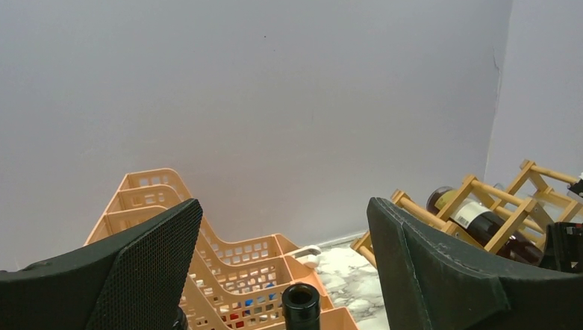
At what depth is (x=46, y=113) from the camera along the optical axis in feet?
1.823

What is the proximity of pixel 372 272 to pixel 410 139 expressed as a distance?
1.103 ft

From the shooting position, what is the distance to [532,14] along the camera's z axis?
28.74 inches

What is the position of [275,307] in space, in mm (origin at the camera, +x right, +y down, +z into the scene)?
(-27, 251, 566)

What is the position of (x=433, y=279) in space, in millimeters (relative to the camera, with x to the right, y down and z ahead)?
(36, 29, 81)

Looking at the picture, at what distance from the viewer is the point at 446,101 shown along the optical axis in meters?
0.799

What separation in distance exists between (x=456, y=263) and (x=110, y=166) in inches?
26.04

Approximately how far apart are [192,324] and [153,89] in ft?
1.318

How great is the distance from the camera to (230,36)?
0.597 metres

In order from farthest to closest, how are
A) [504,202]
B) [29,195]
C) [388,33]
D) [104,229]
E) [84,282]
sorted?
1. [388,33]
2. [29,195]
3. [504,202]
4. [104,229]
5. [84,282]

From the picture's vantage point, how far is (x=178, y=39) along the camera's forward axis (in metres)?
0.574

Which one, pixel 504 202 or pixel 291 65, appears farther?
pixel 291 65

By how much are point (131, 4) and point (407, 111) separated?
60.9 cm

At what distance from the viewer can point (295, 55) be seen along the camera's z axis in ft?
2.117

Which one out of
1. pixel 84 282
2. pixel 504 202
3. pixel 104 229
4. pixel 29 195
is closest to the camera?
pixel 84 282

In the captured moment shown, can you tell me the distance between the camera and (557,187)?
740 millimetres

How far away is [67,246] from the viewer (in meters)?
0.641

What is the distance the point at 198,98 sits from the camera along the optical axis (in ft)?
2.029

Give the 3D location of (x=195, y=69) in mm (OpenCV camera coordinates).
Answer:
(-177, -176, 599)

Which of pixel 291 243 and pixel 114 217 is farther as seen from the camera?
pixel 291 243

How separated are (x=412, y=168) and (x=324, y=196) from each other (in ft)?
0.828

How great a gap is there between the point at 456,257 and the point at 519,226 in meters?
0.504

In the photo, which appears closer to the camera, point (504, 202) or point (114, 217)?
point (114, 217)
